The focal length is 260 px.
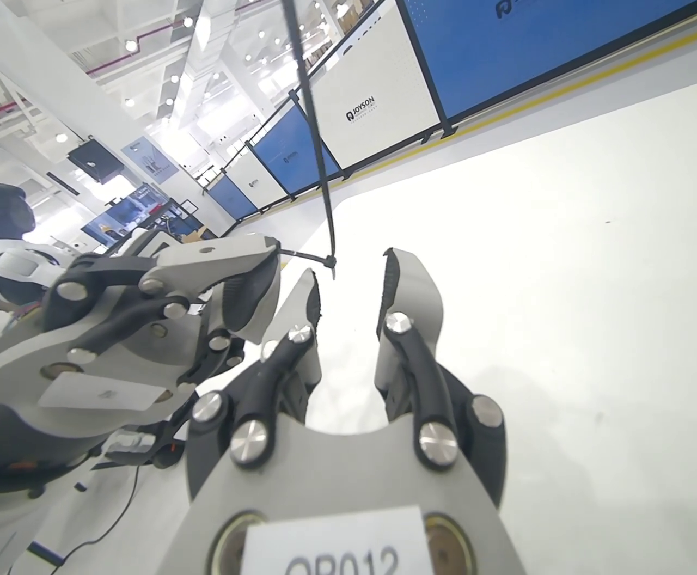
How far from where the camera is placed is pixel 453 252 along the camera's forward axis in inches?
12.29

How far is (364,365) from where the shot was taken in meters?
0.274

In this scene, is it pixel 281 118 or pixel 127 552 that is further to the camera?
pixel 281 118

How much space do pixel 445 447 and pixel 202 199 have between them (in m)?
5.414

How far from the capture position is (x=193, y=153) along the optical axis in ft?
16.898

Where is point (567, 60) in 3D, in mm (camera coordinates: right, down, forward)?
(1391, -1387, 1582)

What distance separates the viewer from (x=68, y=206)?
12.719 feet

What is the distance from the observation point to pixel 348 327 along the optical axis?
13.02 inches

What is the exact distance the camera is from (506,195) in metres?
0.327

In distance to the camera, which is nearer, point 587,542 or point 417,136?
point 587,542

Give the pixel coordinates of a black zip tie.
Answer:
[319,164]

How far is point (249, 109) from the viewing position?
18.280 feet

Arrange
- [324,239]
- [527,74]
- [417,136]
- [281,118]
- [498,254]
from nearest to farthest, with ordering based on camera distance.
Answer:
[498,254] → [324,239] → [527,74] → [417,136] → [281,118]

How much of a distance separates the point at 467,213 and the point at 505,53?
2143mm

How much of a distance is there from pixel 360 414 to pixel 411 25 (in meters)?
2.474

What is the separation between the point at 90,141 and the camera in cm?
372.7

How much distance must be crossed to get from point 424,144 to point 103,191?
516.6 cm

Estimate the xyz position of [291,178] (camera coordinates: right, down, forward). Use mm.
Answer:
(-801, -1304, 3299)
